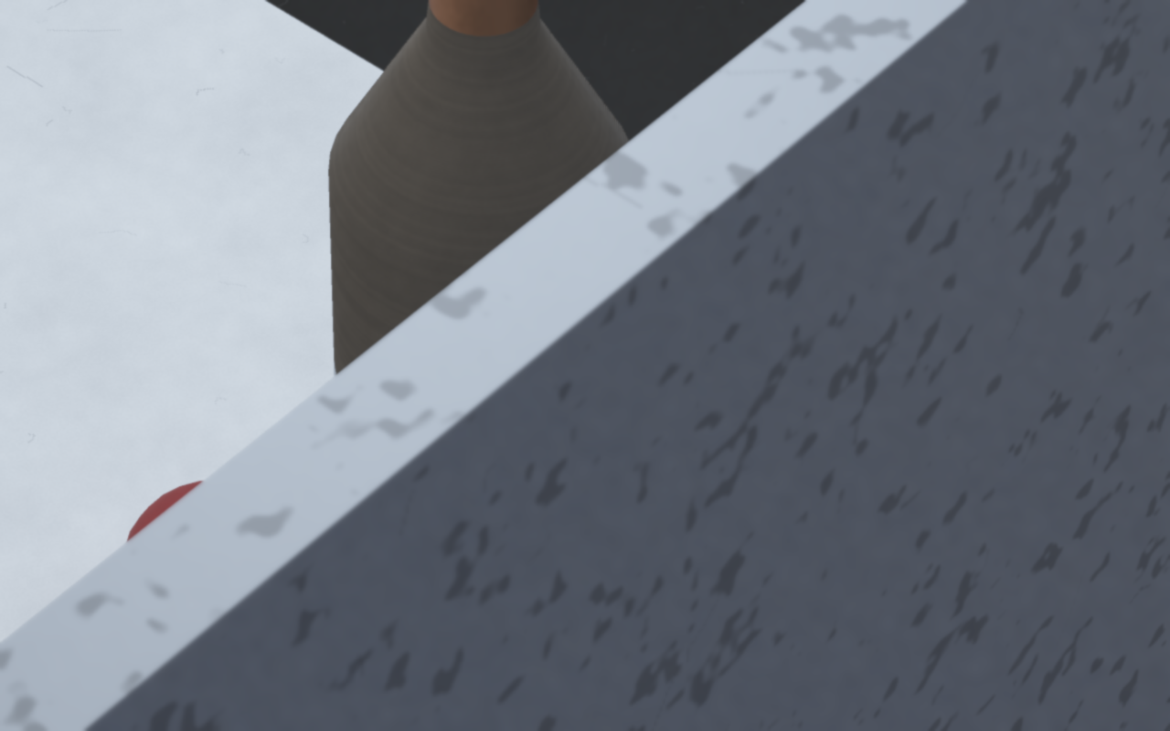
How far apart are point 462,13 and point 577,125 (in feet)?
0.174

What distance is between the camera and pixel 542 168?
3.630 ft

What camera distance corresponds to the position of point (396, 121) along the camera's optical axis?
110.9 cm

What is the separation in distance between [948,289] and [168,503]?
1.987 feet

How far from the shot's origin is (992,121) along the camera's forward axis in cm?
69.9

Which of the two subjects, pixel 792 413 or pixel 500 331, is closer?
pixel 500 331

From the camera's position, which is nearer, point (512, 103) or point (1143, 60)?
point (1143, 60)

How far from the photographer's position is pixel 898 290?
703 millimetres

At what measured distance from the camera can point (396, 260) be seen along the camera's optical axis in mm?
1117

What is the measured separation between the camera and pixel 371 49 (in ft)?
8.502

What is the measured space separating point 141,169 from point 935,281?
79.7cm

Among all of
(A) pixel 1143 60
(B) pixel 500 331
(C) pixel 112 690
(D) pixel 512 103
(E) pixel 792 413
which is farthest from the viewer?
(D) pixel 512 103

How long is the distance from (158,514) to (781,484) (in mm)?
608

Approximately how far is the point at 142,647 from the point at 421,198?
1.809 ft

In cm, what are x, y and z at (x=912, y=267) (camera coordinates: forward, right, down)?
(70.3, 5.8, -1.7)

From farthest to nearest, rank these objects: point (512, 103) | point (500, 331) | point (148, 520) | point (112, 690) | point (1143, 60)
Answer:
point (148, 520)
point (512, 103)
point (1143, 60)
point (500, 331)
point (112, 690)

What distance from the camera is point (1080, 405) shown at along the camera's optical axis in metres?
0.805

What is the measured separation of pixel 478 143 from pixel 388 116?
30 millimetres

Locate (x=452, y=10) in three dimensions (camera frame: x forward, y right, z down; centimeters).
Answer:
(108.3, -3.6, -9.7)

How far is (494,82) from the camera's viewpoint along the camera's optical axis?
109.4 centimetres

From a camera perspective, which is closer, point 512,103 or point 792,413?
point 792,413

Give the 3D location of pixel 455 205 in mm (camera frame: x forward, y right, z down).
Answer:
(1105, -36, -45)

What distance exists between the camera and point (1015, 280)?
0.744 meters
